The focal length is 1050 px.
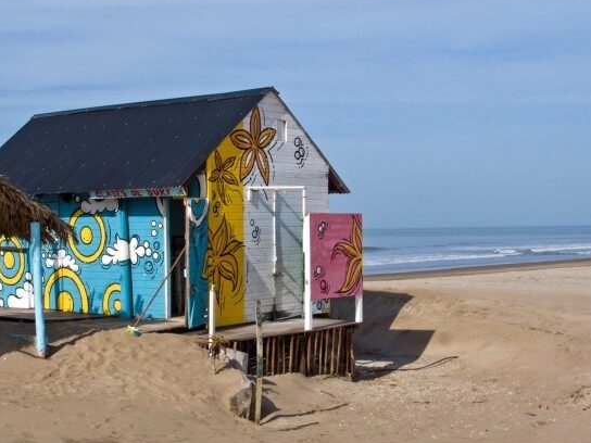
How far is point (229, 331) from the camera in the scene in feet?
51.1

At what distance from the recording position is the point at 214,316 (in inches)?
594

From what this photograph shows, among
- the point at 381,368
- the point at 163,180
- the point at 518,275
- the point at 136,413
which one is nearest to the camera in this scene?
the point at 136,413

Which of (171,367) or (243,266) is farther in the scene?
(243,266)

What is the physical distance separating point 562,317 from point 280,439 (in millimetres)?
10395

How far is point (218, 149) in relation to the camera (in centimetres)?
1568

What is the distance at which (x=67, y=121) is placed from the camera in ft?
62.9

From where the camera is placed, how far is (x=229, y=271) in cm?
1602

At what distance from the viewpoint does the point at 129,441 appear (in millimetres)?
10812

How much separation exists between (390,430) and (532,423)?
1.85m

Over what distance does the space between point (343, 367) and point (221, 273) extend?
2.87 metres

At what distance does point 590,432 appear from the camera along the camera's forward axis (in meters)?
12.7

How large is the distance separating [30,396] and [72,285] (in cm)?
515

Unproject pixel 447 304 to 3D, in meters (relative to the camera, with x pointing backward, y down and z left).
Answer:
(-22.25, 1.73, -3.14)

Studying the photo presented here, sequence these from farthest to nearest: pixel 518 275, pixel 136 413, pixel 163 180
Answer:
pixel 518 275 > pixel 163 180 > pixel 136 413

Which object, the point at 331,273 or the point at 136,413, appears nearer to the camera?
the point at 136,413

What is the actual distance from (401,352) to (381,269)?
2833 cm

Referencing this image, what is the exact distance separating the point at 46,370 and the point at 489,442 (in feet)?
17.4

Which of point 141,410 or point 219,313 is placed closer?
point 141,410

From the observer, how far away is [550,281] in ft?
102

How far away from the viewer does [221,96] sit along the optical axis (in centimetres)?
1736

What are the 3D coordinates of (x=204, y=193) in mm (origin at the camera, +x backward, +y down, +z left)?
(-15433, -408, 1337)

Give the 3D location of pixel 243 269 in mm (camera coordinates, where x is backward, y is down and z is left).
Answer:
(-16352, 751, 806)
